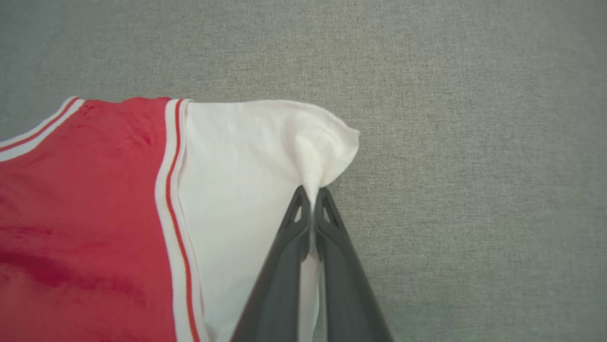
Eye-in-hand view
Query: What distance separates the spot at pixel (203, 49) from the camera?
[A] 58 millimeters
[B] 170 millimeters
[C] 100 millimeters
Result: B
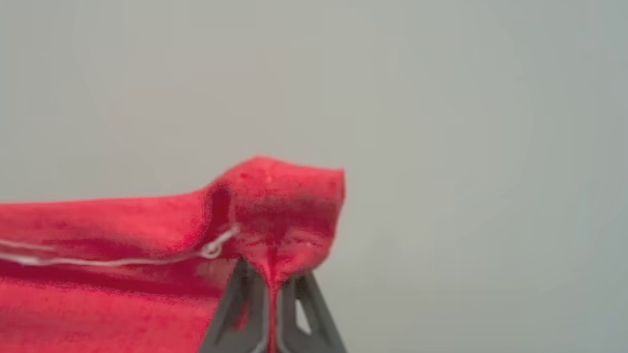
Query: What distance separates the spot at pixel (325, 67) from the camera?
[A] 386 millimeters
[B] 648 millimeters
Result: A
